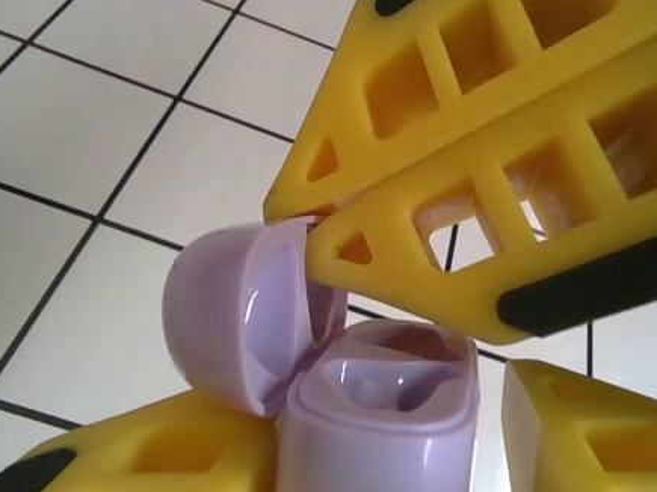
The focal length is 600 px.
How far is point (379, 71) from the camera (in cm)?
8.1
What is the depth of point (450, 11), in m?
0.07
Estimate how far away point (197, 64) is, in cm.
41.1
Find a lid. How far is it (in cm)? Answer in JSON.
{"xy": [230, 311], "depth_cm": 6.2}
